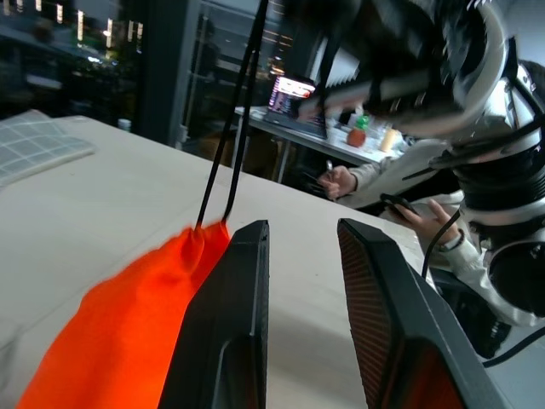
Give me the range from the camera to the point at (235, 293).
It's roughly 6.5 centimeters from the lens.
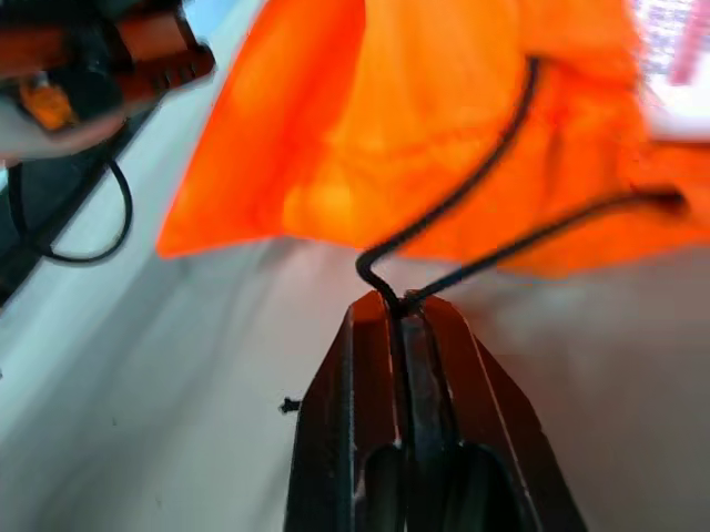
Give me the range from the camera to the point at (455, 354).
It's roughly 6.9 centimeters from the lens.
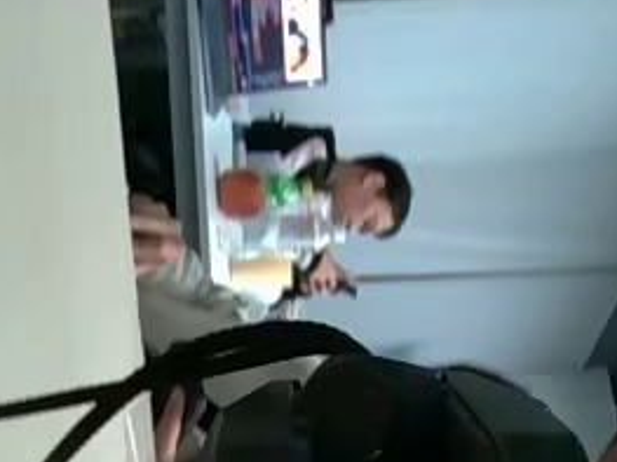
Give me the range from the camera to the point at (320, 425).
It's roughly 9.5 centimeters from the lens.
